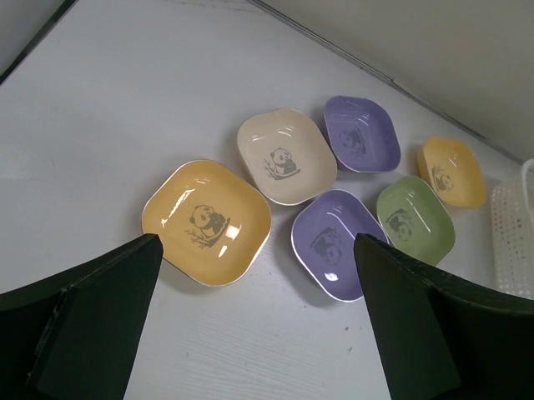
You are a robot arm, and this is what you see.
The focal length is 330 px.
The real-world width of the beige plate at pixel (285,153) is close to 12.7 centimeters.
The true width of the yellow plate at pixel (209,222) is 14.2 centimeters.
